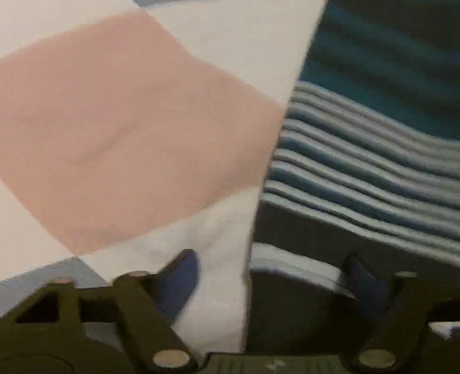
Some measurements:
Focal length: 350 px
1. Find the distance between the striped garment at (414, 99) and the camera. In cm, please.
About 15.6 centimetres
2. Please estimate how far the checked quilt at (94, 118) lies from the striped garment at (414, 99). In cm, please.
About 15.6 centimetres
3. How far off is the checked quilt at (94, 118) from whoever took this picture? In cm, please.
About 14.4 centimetres
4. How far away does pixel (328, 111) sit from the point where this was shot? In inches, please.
About 6.1 inches
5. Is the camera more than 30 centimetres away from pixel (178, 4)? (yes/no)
No
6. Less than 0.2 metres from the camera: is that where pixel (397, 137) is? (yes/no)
Yes
